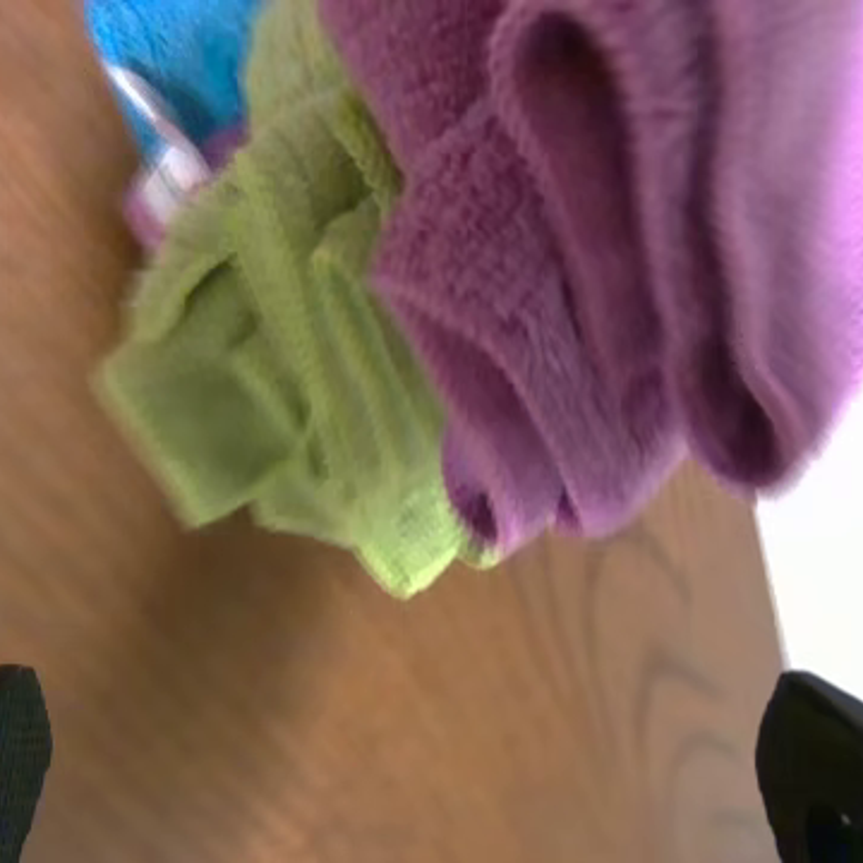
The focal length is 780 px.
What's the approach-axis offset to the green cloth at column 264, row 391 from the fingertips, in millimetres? 86 mm
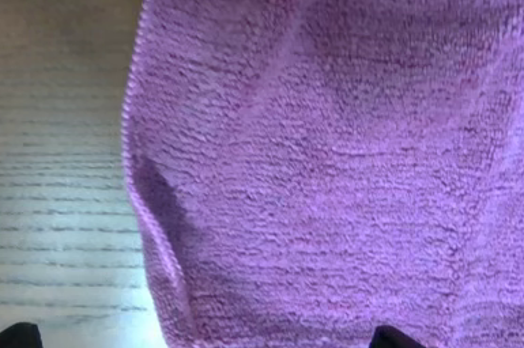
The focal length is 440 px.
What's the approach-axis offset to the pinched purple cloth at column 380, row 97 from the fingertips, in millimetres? 81 mm
